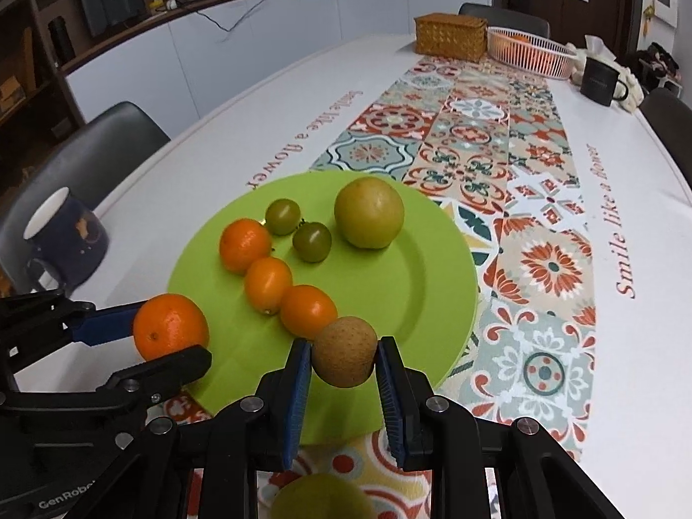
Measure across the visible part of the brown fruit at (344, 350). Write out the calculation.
Actual span ≈ 2.8 cm
Opposite edges: (342, 316), (347, 388)
Span in the image = √((347 − 342)² + (388 − 316)²) = 72 px
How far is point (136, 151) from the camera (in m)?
0.408
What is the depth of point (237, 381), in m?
0.165
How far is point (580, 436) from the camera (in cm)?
12.5
